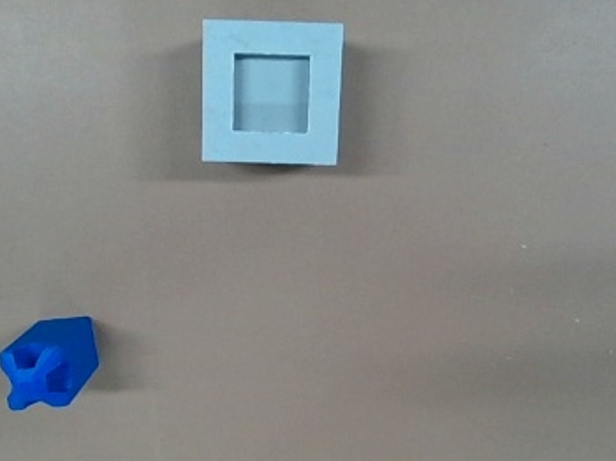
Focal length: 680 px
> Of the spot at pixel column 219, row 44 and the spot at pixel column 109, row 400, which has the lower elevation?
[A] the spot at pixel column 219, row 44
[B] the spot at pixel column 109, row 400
B
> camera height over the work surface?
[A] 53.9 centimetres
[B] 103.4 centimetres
A
